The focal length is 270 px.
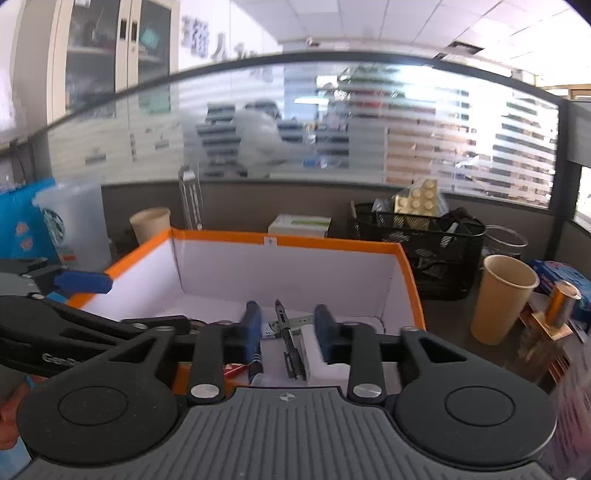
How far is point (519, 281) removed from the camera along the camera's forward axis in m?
0.239

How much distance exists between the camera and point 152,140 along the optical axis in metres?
0.494

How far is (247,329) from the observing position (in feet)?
0.309

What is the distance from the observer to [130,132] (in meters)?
0.498

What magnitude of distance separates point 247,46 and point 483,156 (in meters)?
3.526

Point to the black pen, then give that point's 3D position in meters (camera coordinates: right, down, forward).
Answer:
(288, 332), at (0.003, 0.093, 0.282)

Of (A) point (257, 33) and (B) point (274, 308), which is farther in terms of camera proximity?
(A) point (257, 33)

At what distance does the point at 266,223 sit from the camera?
493mm

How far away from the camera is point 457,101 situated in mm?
328

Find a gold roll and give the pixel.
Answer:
(563, 299)

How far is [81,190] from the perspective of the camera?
1.233 feet

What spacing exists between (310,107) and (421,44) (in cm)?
486.0

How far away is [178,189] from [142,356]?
1.614 ft

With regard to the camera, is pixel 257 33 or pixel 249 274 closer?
pixel 249 274

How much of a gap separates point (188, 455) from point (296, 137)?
1.464ft

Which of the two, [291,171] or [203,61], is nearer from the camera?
[291,171]

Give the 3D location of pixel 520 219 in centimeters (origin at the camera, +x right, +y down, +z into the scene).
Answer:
(41.8, -4.5, 35.6)

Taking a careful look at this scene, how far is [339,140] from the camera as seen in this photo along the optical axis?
1.348 ft

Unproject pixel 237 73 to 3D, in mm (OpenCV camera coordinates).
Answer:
(-81, -293, 400)
